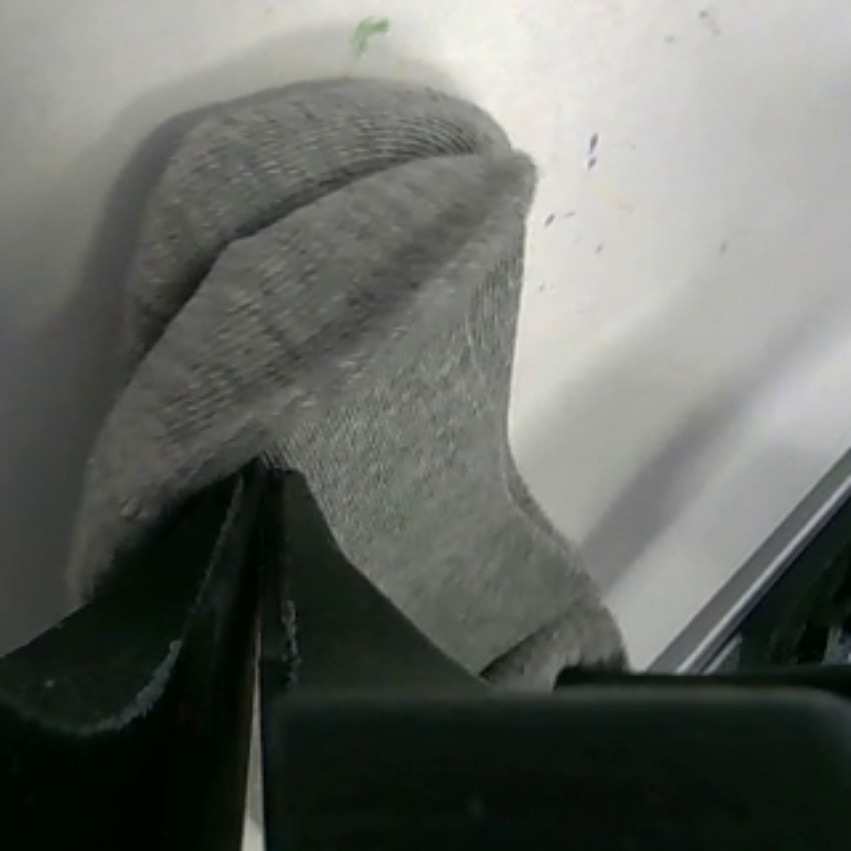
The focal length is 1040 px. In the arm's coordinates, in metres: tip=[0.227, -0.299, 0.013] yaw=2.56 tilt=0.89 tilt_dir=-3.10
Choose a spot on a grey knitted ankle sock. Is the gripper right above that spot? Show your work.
Grey knitted ankle sock: pixel (320, 315)
Where the gripper would land: (233, 472)
Offset right in the picture ≈ 0.006 m
Offset up in the picture ≈ 0.025 m
Picture right, in the arm's axes = (cos(yaw), sin(yaw)) = (cos(2.56), sin(2.56)) = (-0.836, 0.549)
Picture up, in the arm's axes = (-sin(yaw), cos(yaw)) = (-0.549, -0.836)
Move = offset right × picture right + offset up × picture up = 0.006 × (-0.836, 0.549) + 0.025 × (-0.549, -0.836) = (-0.019, -0.018) m
Goal = tip + move = (0.227, -0.299) + (-0.019, -0.018) = (0.208, -0.317) m
Length of the move = √((-0.019)² + (-0.018)²) = 0.026 m
Lined up (within 0.02 m)? 0.026 ≥ 0.02, so no
